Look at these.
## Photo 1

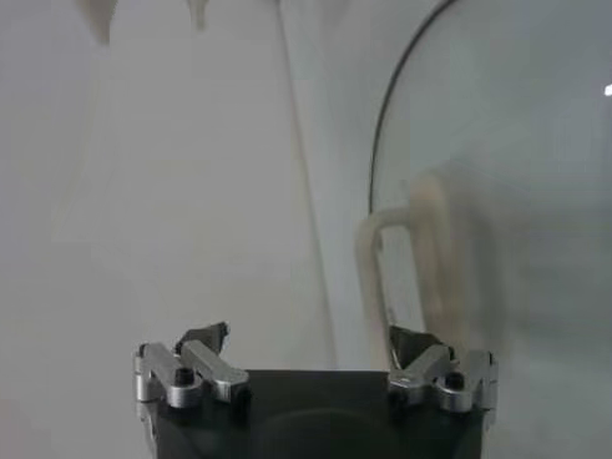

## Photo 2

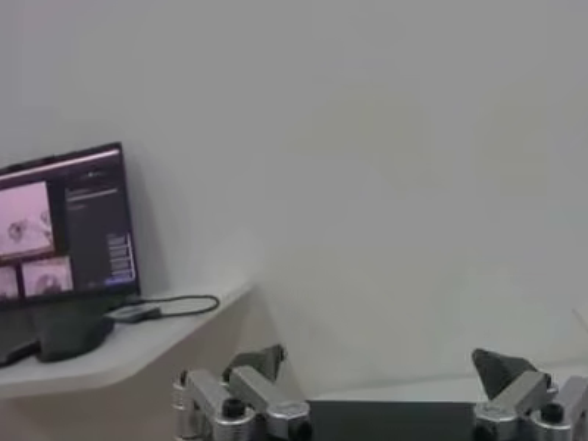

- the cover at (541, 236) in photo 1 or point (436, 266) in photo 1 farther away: point (436, 266) in photo 1
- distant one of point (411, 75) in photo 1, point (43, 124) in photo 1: point (43, 124) in photo 1
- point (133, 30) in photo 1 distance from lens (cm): 52
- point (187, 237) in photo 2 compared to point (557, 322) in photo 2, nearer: point (557, 322) in photo 2
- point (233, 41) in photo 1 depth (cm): 54
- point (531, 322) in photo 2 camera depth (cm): 68
